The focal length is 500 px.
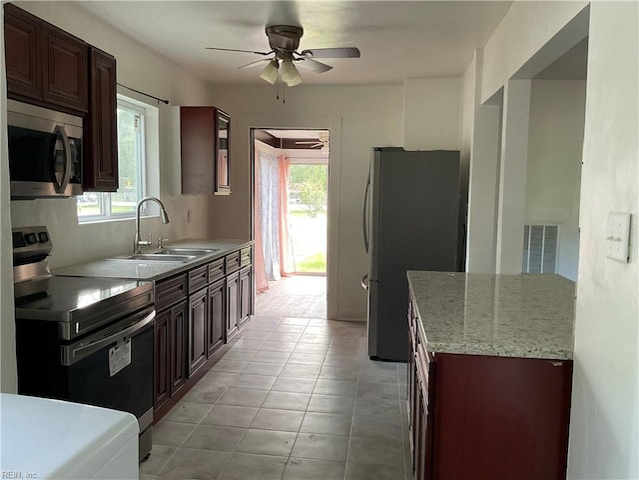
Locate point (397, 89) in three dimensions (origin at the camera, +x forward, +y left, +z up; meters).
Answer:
(5.23, -0.82, 1.56)

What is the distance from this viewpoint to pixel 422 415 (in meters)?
1.88

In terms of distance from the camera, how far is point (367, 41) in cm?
370

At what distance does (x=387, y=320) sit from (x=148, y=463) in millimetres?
2234

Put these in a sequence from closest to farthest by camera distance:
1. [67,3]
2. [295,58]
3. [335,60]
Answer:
[67,3] < [295,58] < [335,60]

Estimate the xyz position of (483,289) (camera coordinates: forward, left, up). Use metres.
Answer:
(2.53, -0.83, -0.25)

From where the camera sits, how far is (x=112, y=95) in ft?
9.50

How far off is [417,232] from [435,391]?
2.52 meters

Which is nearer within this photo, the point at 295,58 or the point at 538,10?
the point at 538,10

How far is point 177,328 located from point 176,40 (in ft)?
7.03

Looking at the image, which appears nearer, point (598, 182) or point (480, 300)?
point (598, 182)

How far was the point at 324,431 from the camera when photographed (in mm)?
2846

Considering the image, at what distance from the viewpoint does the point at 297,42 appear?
346 centimetres

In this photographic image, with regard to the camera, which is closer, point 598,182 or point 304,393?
point 598,182

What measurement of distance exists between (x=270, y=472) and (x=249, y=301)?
7.81ft

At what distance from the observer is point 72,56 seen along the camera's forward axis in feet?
8.23

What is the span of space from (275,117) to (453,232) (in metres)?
2.42

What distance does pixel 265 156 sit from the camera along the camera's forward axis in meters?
7.29

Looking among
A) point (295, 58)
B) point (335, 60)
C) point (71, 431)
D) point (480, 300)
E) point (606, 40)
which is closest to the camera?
point (71, 431)

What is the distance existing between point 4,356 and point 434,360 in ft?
4.83

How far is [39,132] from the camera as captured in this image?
223 cm

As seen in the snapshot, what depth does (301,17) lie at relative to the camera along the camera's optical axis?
10.5 feet

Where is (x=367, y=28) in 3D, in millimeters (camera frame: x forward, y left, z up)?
(3395, -327, 1428)
